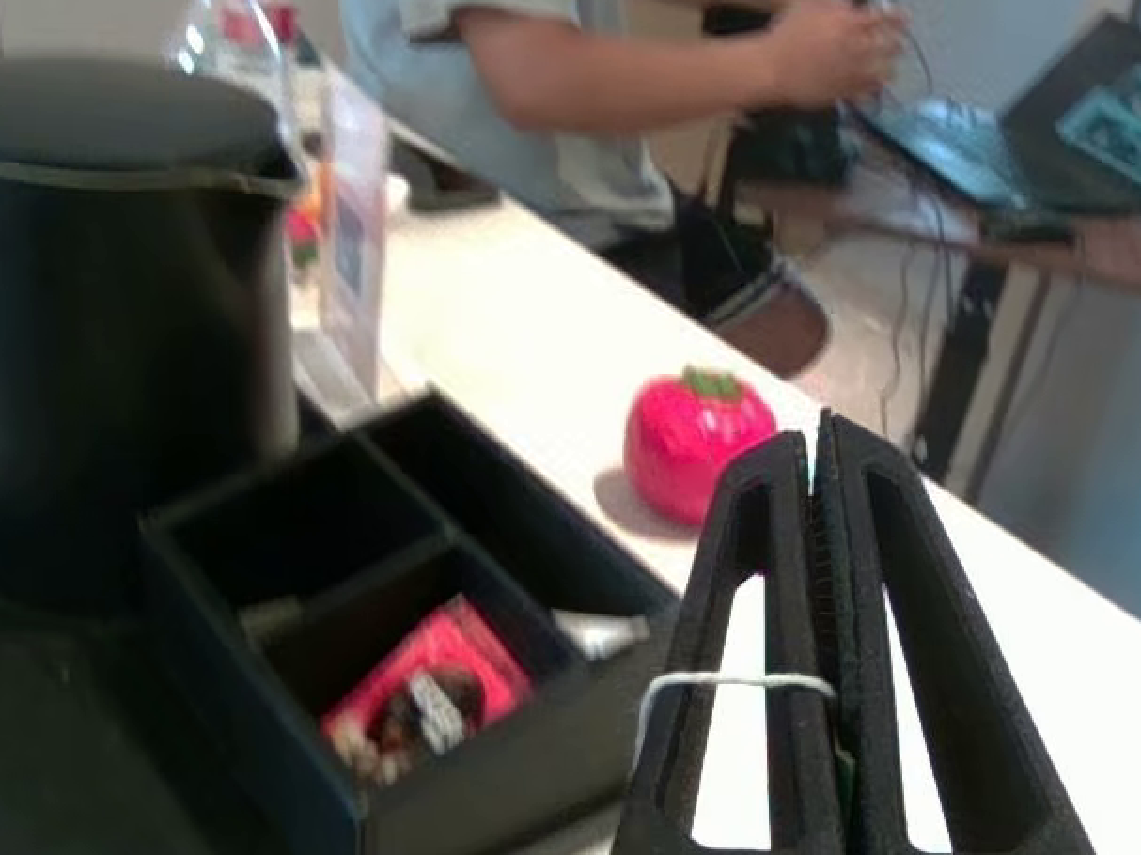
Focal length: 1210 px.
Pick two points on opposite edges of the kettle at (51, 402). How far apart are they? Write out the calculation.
Real span ≈ 20.5 cm
Endpoints: (51, 59), (51, 611)
Span in pixels = 611 − 59 = 552 px
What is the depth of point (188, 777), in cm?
41.3
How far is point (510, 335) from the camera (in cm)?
75.1
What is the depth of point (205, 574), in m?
0.45
